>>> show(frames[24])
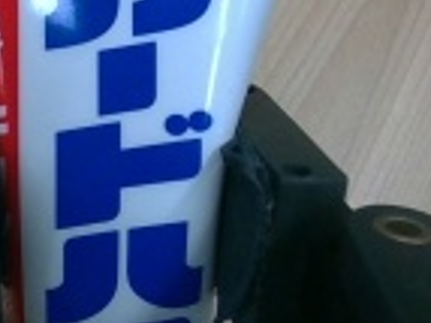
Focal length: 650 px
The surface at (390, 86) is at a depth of 0.191 meters.
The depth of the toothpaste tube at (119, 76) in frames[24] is 0.084 meters.
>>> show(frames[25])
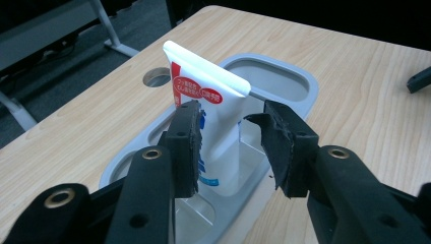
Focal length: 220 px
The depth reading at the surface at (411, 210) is 0.061 meters.
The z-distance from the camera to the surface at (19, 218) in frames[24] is 0.088 meters.
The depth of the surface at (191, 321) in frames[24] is 0.099 meters.
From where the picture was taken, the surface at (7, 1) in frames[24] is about 0.079 meters away.
